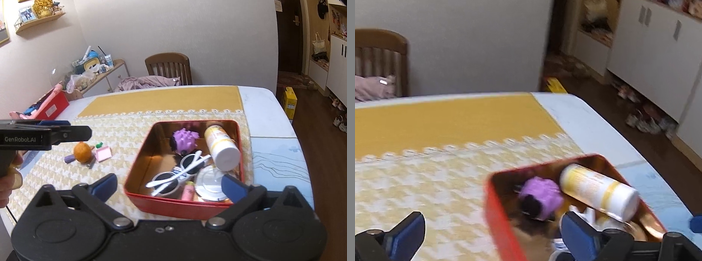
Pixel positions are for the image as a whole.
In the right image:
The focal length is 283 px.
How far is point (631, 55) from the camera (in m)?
2.191
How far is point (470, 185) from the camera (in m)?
0.411
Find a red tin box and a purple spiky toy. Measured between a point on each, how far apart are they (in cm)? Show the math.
Red tin box: at (496, 222), depth ≈ 31.0 cm
Purple spiky toy: at (541, 196), depth ≈ 33.7 cm
Offset in the image plane ≈ 6.1 cm
Depth offset = 33.7 - 31.0 = 2.7 cm
Straight-line distance = √(offset in the image plane² + depth offset²) = √(6.1² + 2.7²) = 6.7 cm
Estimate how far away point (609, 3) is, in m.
2.599
